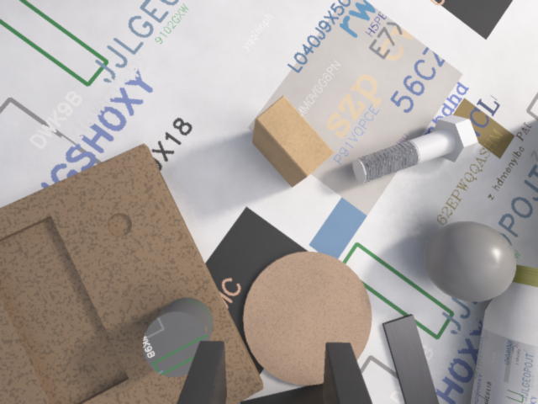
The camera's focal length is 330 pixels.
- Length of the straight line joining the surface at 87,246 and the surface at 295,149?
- approx. 16.0 cm
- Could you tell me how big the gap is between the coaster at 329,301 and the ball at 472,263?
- approx. 4.6 cm
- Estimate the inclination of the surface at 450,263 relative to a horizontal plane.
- approx. 55°
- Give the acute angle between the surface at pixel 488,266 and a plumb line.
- approx. 80°
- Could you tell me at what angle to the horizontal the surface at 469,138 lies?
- approx. 0°
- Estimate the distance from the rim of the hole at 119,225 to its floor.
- approx. 0.3 cm
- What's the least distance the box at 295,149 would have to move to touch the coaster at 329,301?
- approx. 5.0 cm
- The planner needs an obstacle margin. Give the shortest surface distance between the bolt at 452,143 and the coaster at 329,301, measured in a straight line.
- approx. 6.0 cm
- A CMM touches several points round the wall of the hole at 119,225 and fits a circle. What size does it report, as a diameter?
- approx. 1.7 cm
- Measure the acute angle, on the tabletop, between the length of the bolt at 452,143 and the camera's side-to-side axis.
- approx. 19°
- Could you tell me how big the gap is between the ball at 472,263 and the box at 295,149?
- approx. 9.8 cm
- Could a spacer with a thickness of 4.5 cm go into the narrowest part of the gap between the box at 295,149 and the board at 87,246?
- yes
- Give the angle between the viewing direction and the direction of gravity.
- approx. 6°
